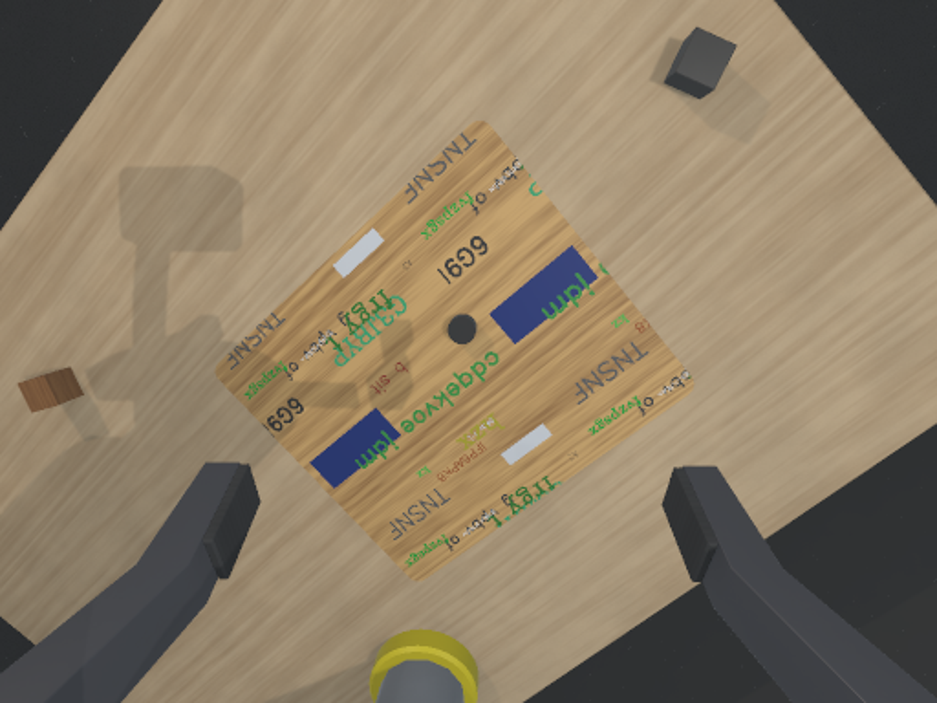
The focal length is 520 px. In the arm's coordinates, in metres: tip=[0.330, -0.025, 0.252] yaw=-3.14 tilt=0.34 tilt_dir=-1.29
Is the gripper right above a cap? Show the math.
Cap: at (462, 328)
Where the gripper would land: (499, 306)
Offset right in the picture ~ -0.024 m
Offset up in the picture ~ -0.014 m
Picture right, in the arm's axes = (cos(yaw), sin(yaw)) = (cos(-3.14), sin(-3.14)) = (-1.000, -0.002)
Picture up, in the arm's axes = (-sin(yaw), cos(yaw)) = (0.002, -1.000)
Move = offset right * picture right + offset up * picture up = -0.024 * (-1.000, -0.002) + (-0.014) * (0.002, -1.000) = (0.024, 0.014) m
New position = tip + move = (0.330, -0.025) + (0.024, 0.014) = (0.354, -0.011) m
Distance to move = sqrt(0.024**2 + 0.014**2) = 0.028 m
Lined up (within 0.02 m)? 0.028 >= 0.02, so no
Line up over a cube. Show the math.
Cube: at (700, 63)
Where the gripper would land: (499, 306)
Offset right in the picture ~ 0.109 m
Offset up in the picture ~ 0.145 m
Picture right, in the arm's axes = (cos(yaw), sin(yaw)) = (cos(-3.14), sin(-3.14)) = (-1.000, -0.002)
Picture up, in the arm's axes = (-sin(yaw), cos(yaw)) = (0.002, -1.000)
Move = offset right * picture right + offset up * picture up = 0.109 * (-1.000, -0.002) + 0.145 * (0.002, -1.000) = (-0.109, -0.145) m
New position = tip + move = (0.330, -0.025) + (-0.109, -0.145) = (0.221, -0.170) m
Distance to move = sqrt((-0.109)**2 + (-0.145)**2) = 0.181 m
Lined up already (within 0.02 m)? 0.181 >= 0.02, so no
